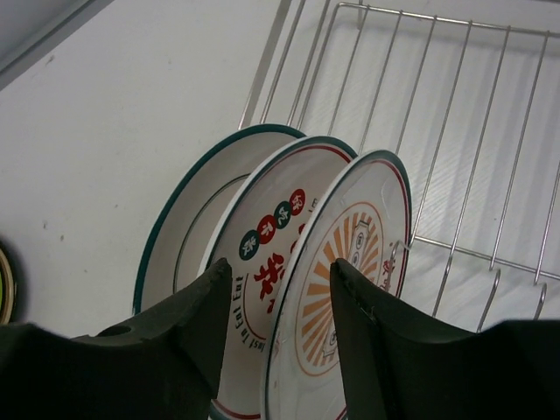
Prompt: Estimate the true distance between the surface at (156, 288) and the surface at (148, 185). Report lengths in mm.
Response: about 218 mm

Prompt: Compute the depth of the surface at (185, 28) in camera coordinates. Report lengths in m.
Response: about 0.369 m

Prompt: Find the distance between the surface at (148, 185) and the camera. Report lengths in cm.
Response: about 34.6 cm

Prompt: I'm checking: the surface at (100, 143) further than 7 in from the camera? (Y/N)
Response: Y

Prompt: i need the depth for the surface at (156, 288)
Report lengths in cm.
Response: about 15.3 cm

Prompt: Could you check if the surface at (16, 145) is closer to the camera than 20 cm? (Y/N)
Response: N

